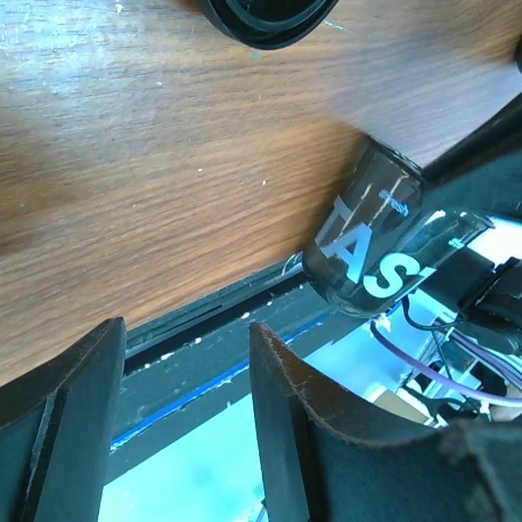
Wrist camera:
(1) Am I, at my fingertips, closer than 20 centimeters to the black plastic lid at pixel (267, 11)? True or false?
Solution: true
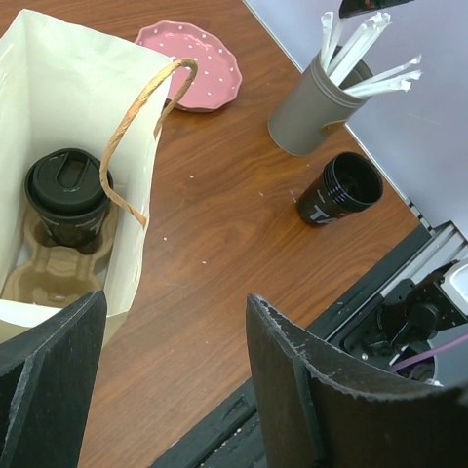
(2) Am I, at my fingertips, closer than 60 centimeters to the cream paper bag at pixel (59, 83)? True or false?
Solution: true
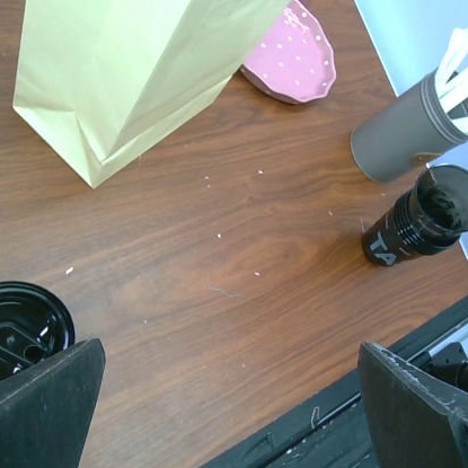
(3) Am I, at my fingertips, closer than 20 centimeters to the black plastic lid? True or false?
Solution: false
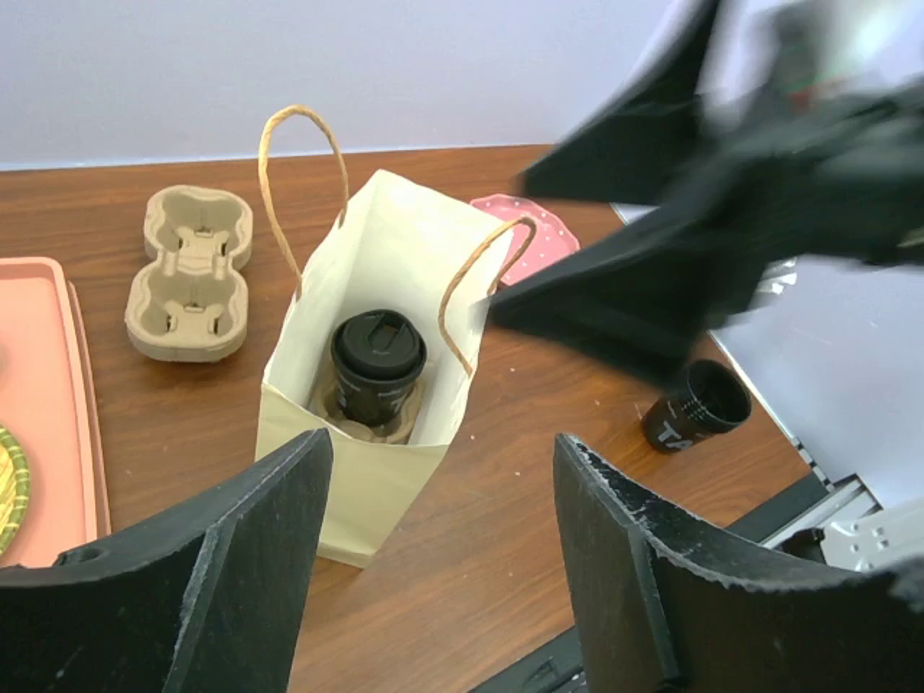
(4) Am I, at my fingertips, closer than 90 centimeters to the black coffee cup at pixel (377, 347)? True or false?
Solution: true
